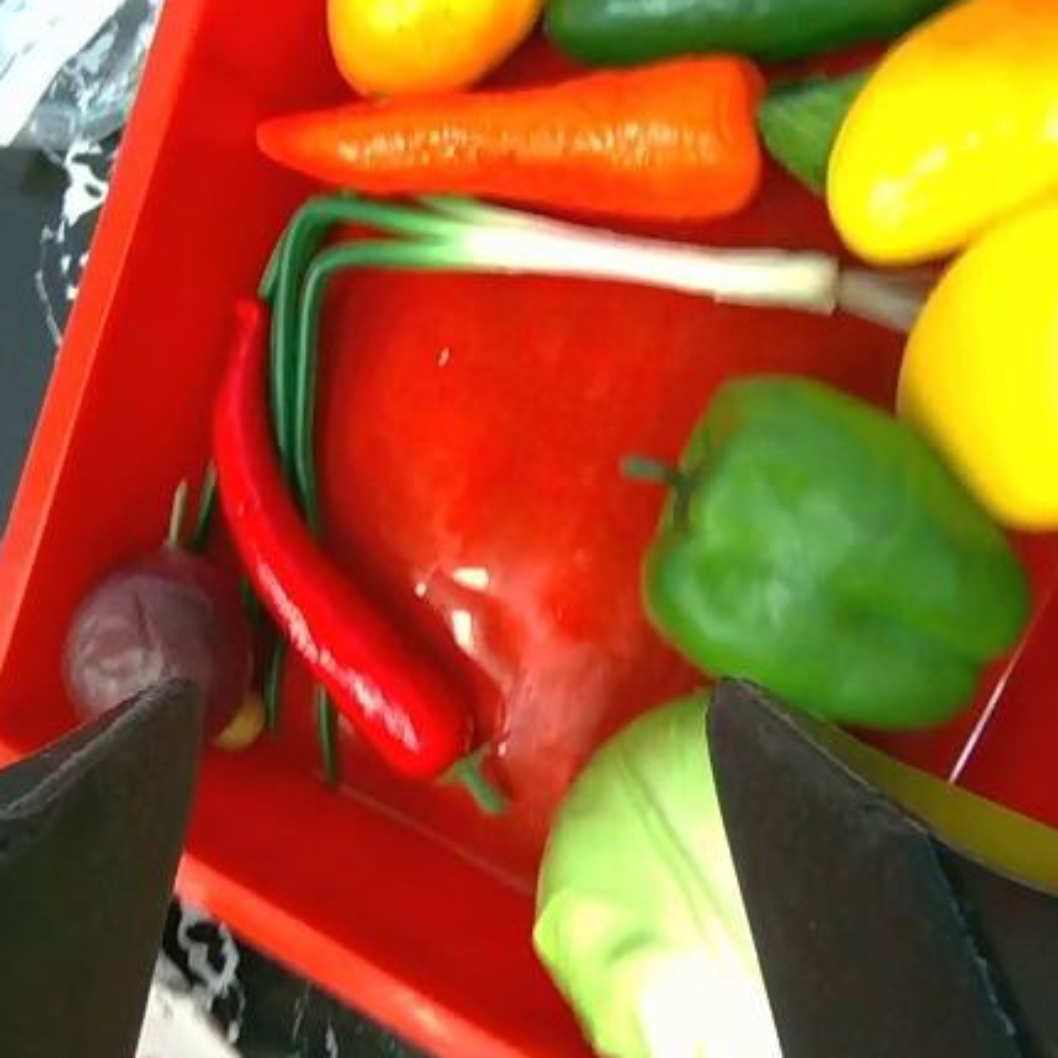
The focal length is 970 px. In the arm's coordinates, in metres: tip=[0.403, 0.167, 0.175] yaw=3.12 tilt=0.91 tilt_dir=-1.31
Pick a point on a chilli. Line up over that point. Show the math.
Chilli: at (314, 593)
Going straight down, the gripper lands at: (633, 634)
Offset right in the image ≈ -0.089 m
Offset up in the image ≈ 0.014 m
Image right, in the arm's axes = (cos(yaw), sin(yaw)) = (cos(3.12), sin(3.12)) = (-1.000, 0.022)
Image up, in the arm's axes = (-sin(yaw), cos(yaw)) = (-0.022, -1.000)
Move = offset right · image right + offset up · image up = -0.089 · (-1.000, 0.022) + 0.014 · (-0.022, -1.000) = (0.089, -0.016) m
New position = tip + move = (0.403, 0.167) + (0.089, -0.016) = (0.492, 0.151) m
Length of the move = √(0.089² + (-0.016)²) = 0.090 m
Lined up already (within 0.02 m)? 0.090 ≥ 0.02, so no
